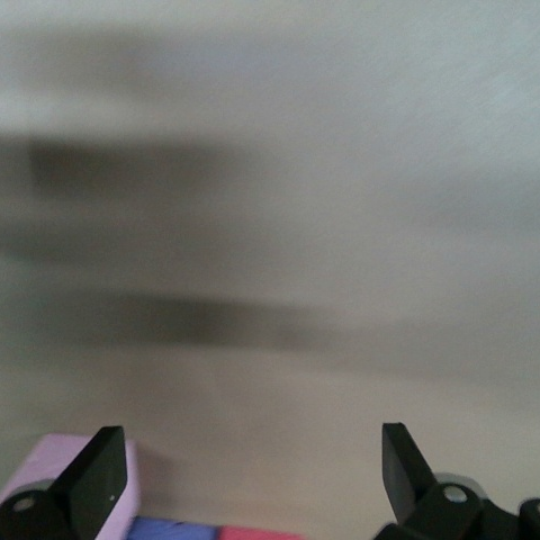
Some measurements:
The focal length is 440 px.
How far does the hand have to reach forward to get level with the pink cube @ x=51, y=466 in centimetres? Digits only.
10.6
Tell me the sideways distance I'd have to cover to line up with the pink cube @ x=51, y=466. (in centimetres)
13.8 left
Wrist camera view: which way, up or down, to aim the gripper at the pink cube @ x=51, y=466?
down
